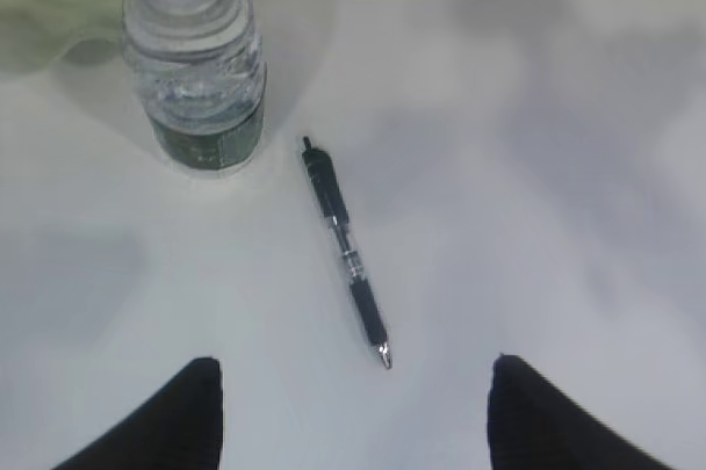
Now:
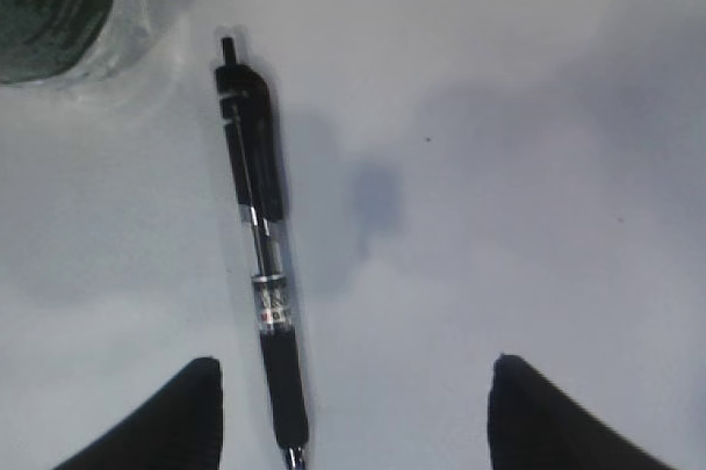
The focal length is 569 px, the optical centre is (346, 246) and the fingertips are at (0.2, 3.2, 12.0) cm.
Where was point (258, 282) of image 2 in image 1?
[344, 256]
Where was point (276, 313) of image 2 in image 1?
[357, 270]
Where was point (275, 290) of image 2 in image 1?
[353, 258]
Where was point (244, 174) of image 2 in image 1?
[325, 200]
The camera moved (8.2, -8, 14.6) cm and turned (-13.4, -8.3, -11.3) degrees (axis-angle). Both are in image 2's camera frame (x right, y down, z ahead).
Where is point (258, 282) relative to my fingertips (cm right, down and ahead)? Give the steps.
In image 1: (344, 256)
Lens distortion: small
With the camera's turn undone = (344, 256) rotated by (13.4, 8.3, 11.3) degrees = (439, 129)
Disparity in x = 439 - 258 = 181 px
Pixels from centre = 439 - 346 = 93 px
Depth = (focal length * move right - pixels from centre * move ahead) / disparity = (569 * 8.2 - 93 * 14.6) / 181 = (4665.8 - 1357.8) / 181 = 3308 / 181 = 18.3 cm
Right of the camera = (x - centre x) * depth / focal length = (258 - 346) * 18.3 / 569 = -2.8 cm
Down from the camera = (y - centre y) * depth / focal length = (282 - 246) * 18.3 / 569 = 1.2 cm
Offset = (right, down, depth) - fingertips = (-2.8, 1.2, 18.3) - (0.2, 3.2, 12.0) = (-3.0, -2.0, 6.3) cm
If I closed now, would that point be between the fingertips? no
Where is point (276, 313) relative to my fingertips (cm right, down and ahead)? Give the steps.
In image 1: (357, 270)
Lens distortion: small
With the camera's turn undone = (357, 270) rotated by (13.4, 8.3, 11.3) degrees = (449, 146)
Disparity in x = 449 - 276 = 173 px
Pixels from centre = 449 - 346 = 103 px
Depth = (focal length * move right - pixels from centre * move ahead) / disparity = (569 * 8.2 - 103 * 14.6) / 173 = (4665.8 - 1503.8) / 173 = 3162 / 173 = 18.3 cm
Right of the camera = (x - centre x) * depth / focal length = (276 - 346) * 18.3 / 569 = -2.3 cm
Down from the camera = (y - centre y) * depth / focal length = (313 - 246) * 18.3 / 569 = 2.2 cm
Offset = (right, down, depth) - fingertips = (-2.3, 2.2, 18.3) - (0.2, 3.2, 12.0) = (-2.5, -1.0, 6.3) cm
If I closed now, would that point be between the fingertips? no
